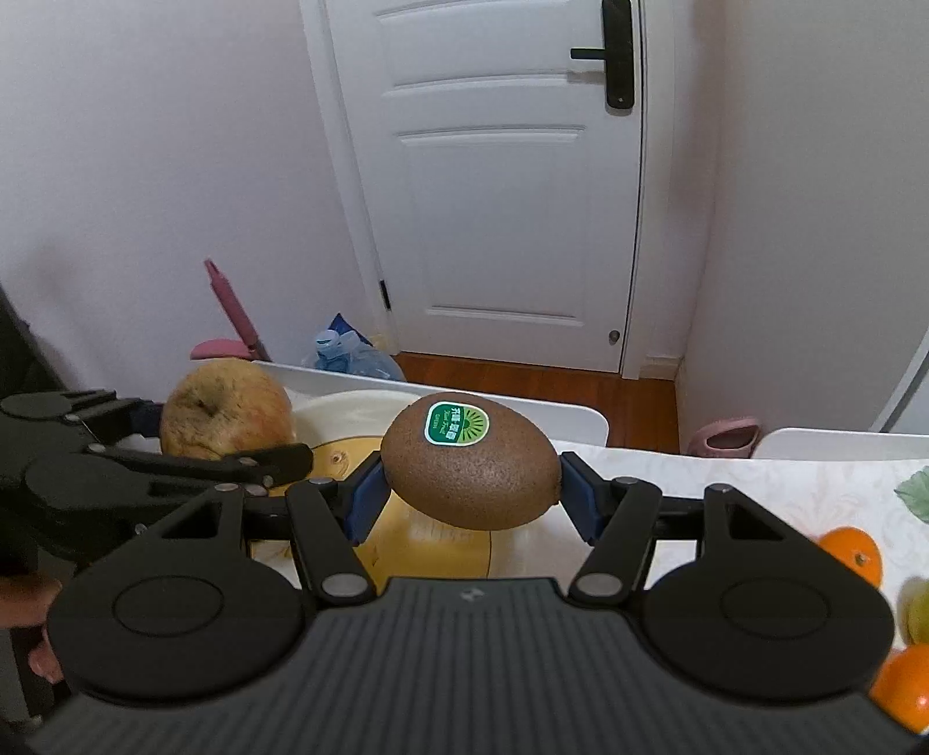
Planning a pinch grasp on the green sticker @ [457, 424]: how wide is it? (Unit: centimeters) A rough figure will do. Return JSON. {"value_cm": 2}
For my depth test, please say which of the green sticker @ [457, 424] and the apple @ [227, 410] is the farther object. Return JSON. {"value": "apple"}
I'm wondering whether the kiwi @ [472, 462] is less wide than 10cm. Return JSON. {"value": true}
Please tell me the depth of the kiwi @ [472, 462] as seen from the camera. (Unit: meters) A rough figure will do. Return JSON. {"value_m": 0.12}
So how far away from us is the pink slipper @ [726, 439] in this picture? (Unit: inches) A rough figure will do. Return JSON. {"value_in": 23}
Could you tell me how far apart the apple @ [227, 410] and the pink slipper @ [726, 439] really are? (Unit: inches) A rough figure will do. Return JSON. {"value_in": 26}
